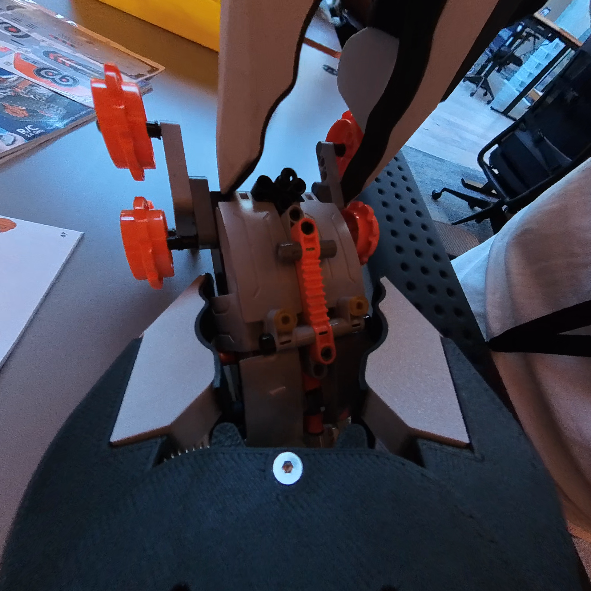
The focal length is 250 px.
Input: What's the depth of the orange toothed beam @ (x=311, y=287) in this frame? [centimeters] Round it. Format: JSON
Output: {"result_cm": 9}
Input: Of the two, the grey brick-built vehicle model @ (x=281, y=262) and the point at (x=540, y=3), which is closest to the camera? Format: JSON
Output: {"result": "grey brick-built vehicle model @ (x=281, y=262)"}
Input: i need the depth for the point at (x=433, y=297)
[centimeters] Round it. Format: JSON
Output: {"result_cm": 23}
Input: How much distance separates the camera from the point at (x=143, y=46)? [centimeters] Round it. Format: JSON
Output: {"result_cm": 31}
